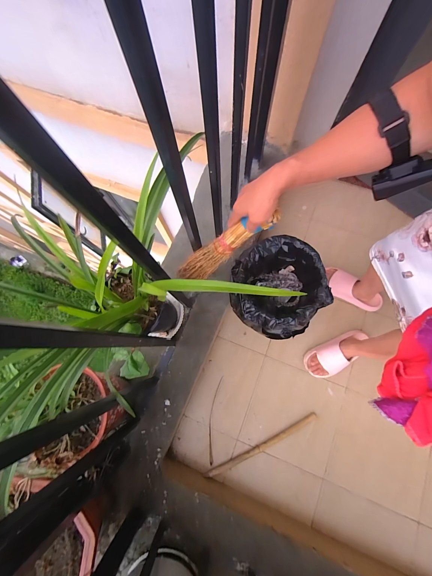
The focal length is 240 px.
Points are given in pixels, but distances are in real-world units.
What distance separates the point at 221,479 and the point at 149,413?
0.338 meters

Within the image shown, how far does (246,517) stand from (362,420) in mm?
480

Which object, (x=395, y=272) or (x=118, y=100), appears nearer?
(x=395, y=272)

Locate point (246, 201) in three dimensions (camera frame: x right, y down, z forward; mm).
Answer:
(48, -139, 382)

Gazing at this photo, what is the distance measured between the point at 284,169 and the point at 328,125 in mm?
780

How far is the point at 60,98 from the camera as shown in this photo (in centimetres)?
123.2

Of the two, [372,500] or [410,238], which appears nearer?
[410,238]

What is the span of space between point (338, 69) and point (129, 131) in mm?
973

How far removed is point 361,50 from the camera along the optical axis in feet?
2.155

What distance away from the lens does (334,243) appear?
1.030 m

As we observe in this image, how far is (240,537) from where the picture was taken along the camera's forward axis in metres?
0.647

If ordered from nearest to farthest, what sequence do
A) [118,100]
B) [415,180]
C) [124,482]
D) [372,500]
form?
[415,180] < [124,482] < [372,500] < [118,100]

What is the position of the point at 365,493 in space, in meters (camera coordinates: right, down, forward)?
(0.484, 0.667, 0.774)

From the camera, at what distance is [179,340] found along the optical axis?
2.559 feet

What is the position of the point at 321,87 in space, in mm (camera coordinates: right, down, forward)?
(335, -635, 755)

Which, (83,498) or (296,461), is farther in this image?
(296,461)

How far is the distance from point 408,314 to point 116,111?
148.2 cm

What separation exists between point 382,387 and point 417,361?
0.058m

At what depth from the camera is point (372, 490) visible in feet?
2.545

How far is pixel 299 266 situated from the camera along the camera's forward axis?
2.575ft

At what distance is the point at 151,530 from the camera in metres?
0.680

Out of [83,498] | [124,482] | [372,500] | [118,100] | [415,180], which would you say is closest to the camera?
[415,180]

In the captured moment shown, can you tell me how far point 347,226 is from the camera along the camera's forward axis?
3.312 ft
